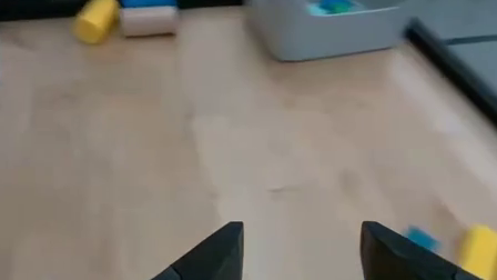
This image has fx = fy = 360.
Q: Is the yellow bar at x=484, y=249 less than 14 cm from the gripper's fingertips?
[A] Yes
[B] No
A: [B]
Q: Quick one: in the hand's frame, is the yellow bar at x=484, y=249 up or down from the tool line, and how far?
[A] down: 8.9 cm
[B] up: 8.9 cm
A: [A]
